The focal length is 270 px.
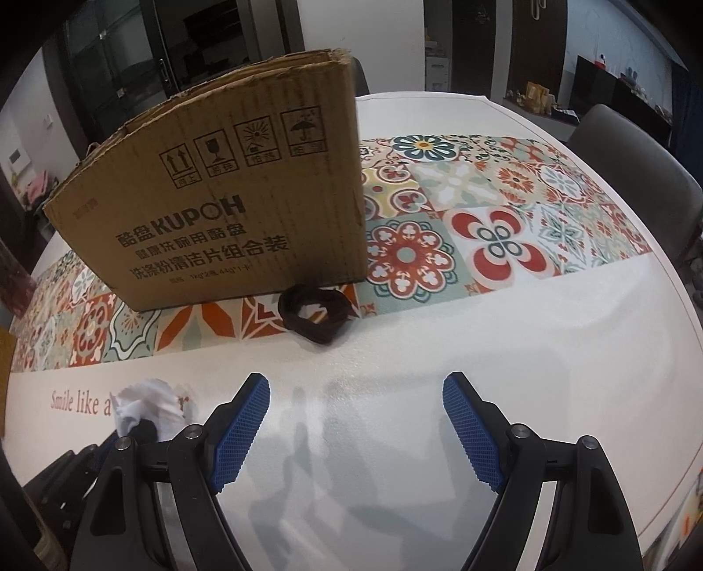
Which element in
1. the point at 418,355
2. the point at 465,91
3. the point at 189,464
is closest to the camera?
the point at 189,464

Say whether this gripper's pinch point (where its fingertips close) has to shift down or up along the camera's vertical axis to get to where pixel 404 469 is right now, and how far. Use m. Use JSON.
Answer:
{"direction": "down", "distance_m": 0.058}

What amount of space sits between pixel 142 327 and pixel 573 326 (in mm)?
382

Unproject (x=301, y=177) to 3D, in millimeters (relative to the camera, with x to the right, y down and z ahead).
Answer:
(-26, -61, 120)

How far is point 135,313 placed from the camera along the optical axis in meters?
0.21

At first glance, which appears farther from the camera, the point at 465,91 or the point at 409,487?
the point at 465,91

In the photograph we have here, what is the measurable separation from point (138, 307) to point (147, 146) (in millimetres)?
177

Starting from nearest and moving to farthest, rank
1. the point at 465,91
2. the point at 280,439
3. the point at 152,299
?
the point at 280,439 → the point at 152,299 → the point at 465,91

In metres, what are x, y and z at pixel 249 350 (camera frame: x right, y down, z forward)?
(-0.075, 0.034, 0.181)

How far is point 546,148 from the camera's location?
0.34 meters

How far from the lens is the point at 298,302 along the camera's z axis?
7.47 inches

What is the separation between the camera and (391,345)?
0.574 ft

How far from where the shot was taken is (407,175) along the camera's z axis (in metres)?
0.28

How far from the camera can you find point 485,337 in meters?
0.17

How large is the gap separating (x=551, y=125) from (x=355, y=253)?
2.60 meters

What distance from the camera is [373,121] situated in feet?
1.30

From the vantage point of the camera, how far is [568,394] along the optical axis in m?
0.14

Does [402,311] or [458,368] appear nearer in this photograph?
[458,368]

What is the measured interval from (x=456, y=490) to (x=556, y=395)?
0.309 feet

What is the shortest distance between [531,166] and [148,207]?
1.450 ft

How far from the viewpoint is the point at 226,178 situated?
11.3 centimetres

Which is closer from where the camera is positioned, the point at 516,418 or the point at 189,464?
the point at 189,464

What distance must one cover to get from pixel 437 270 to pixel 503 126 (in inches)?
16.99

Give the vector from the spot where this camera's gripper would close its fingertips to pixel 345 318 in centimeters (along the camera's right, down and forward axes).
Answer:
(-0.7, -2.7, 4.1)

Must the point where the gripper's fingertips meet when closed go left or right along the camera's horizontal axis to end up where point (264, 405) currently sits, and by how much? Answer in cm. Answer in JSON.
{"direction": "left", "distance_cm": 4.2}

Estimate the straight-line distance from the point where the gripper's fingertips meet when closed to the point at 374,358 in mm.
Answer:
43

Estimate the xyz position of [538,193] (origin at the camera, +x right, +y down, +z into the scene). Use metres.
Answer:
(0.223, -0.133, 0.257)
